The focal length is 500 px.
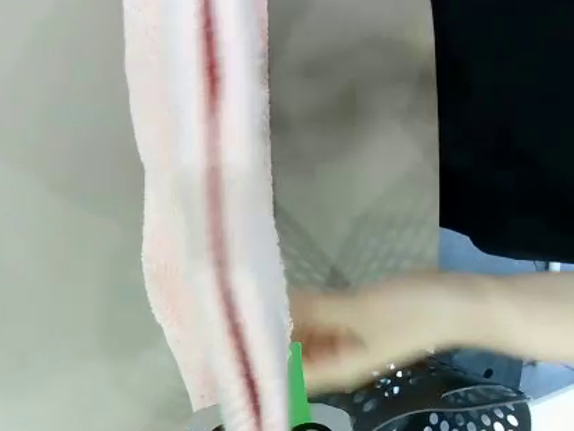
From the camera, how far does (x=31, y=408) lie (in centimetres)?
46.2

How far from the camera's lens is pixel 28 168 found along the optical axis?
43.1cm

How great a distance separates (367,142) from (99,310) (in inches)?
13.01

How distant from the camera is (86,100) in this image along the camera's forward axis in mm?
440

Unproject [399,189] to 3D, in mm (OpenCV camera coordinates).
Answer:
(126, -29, 554)

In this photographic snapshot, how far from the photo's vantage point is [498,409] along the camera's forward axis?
0.468 meters

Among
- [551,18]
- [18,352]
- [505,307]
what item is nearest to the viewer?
[505,307]

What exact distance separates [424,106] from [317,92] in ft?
0.430

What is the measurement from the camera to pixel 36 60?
1.374 feet

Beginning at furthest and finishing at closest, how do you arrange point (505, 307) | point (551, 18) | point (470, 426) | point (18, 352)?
1. point (470, 426)
2. point (18, 352)
3. point (551, 18)
4. point (505, 307)

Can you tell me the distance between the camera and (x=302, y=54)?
49.7 cm

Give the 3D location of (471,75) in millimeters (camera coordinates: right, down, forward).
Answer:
(207, -157, 522)

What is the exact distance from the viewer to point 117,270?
18.59 inches

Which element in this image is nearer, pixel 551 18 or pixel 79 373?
pixel 551 18

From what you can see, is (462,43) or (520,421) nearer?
(520,421)

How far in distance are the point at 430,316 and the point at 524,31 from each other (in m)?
0.303

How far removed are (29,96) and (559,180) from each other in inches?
20.14

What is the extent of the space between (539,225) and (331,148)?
240 millimetres

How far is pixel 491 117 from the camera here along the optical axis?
0.507m

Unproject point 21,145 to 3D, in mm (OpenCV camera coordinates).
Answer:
(-249, -70, 426)

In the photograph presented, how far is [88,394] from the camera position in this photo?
1.576 ft

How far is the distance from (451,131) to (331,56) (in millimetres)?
177
